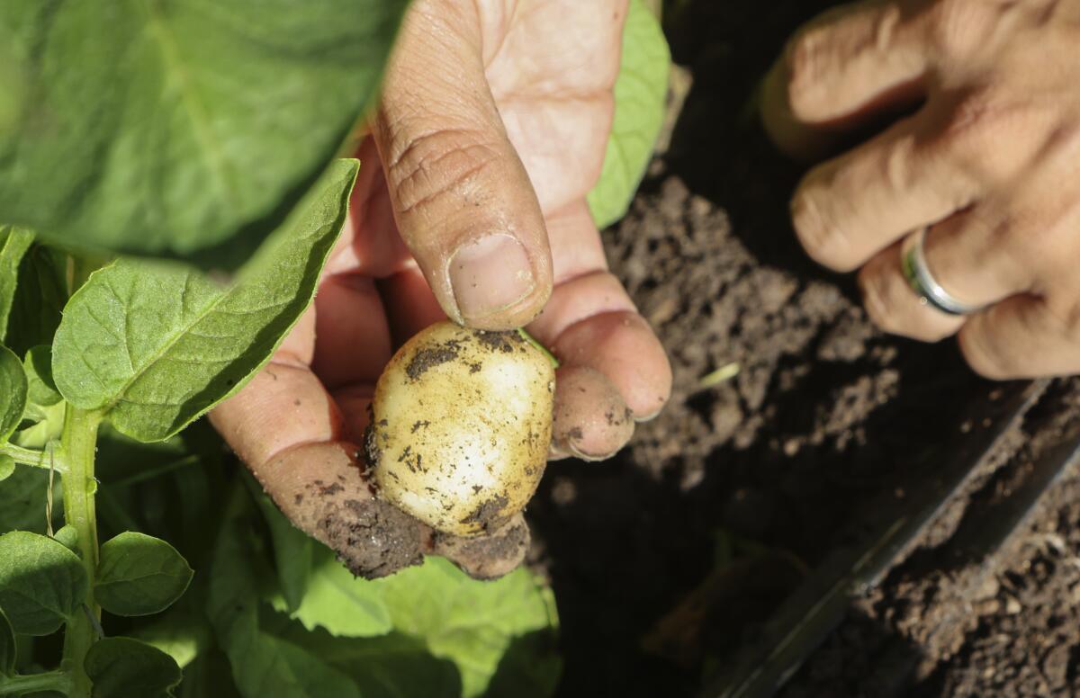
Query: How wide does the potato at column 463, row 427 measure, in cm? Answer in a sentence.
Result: To fit around the potato at column 463, row 427, the fingers should spread 3.5 cm.
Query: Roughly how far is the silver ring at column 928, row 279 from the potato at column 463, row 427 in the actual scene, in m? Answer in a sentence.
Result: Measured in 3D, the distance from the silver ring at column 928, row 279 to the potato at column 463, row 427 is 0.125 m.
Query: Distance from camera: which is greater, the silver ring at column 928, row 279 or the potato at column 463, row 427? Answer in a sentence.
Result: Looking at the silver ring at column 928, row 279 and the potato at column 463, row 427, the one further back is the silver ring.
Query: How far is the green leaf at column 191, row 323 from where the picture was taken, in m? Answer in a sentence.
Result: The distance from the camera to the green leaf at column 191, row 323 is 0.237 m.
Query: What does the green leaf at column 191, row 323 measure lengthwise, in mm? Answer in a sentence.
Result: Along its longest axis, the green leaf at column 191, row 323 measures 61 mm.
